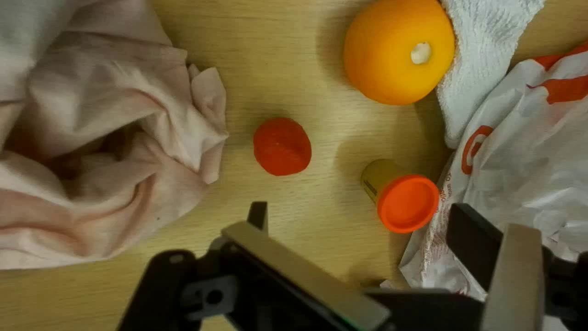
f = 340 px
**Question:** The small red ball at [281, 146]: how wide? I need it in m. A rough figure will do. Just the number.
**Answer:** 0.04

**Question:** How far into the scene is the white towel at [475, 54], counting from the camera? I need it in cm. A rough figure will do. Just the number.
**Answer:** 25

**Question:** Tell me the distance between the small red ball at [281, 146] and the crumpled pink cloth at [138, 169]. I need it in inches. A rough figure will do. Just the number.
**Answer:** 4

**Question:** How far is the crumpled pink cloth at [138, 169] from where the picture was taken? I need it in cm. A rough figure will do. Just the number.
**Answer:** 21

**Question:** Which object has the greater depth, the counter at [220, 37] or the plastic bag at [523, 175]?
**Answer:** plastic bag

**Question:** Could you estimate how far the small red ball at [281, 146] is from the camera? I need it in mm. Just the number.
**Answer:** 237

